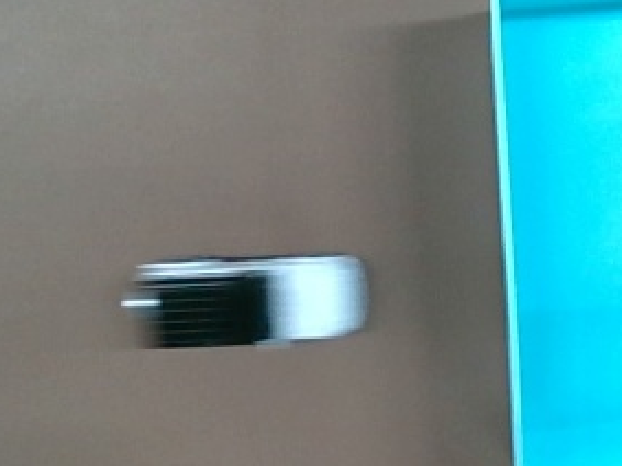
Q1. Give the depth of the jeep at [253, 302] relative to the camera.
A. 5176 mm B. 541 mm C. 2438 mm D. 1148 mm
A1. B

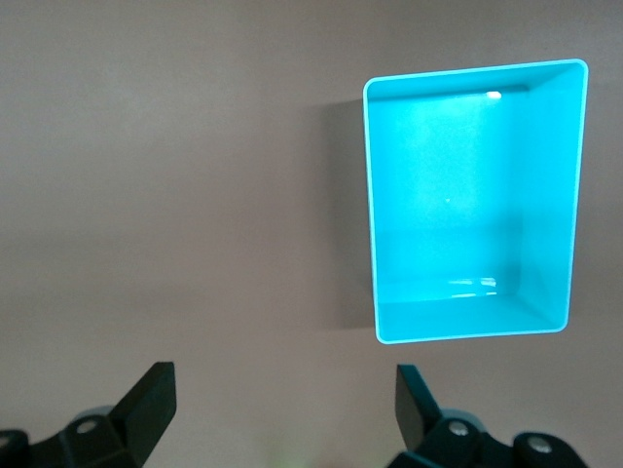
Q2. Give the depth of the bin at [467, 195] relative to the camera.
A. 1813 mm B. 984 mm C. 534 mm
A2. C

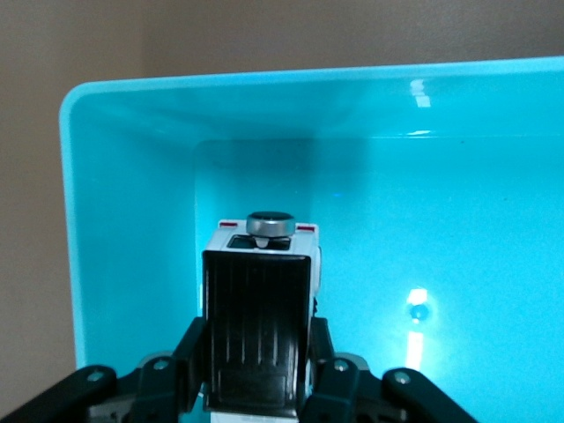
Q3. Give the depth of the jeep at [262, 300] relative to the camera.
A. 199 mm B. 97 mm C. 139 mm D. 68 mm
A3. C

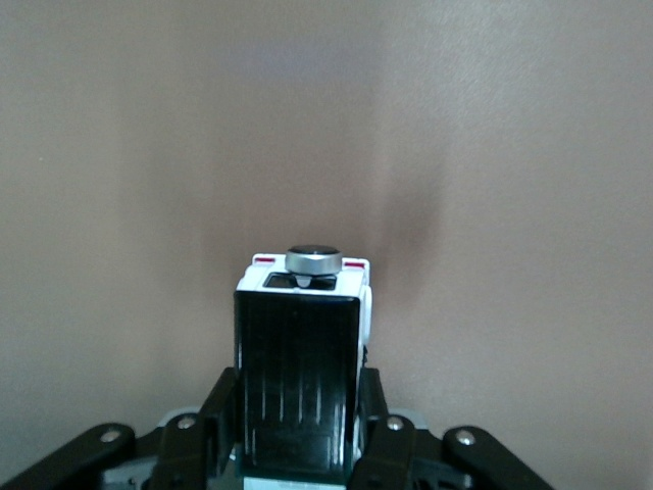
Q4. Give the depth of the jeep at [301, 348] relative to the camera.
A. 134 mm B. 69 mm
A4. A

